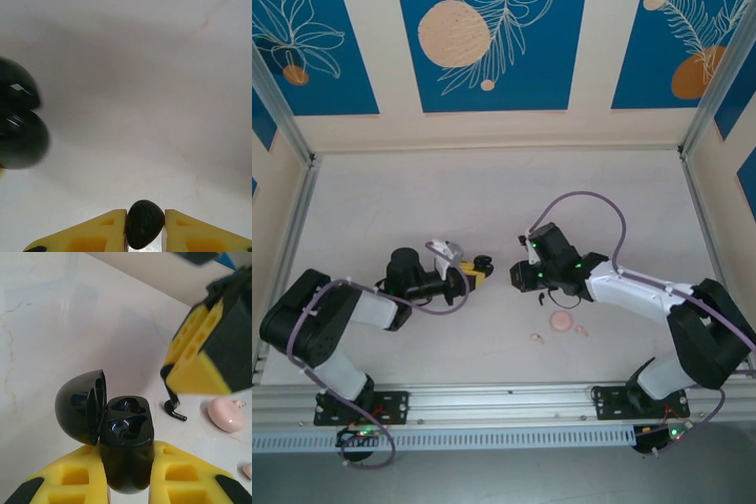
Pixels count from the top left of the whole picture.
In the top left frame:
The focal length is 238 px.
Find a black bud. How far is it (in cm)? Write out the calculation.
Position in the image: (144, 220)
Endpoints: (130, 246), (154, 203)
Apparent size = √((154 - 130)² + (246 - 203)²) = 49 px
Physical size ≈ 1.6 cm
Distance from the camera = focal length × physical size / apparent size = 238 × 1.6 / 49 = 7.8 cm
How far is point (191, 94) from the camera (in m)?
0.171
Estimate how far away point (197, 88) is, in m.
0.170
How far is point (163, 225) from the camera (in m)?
0.083
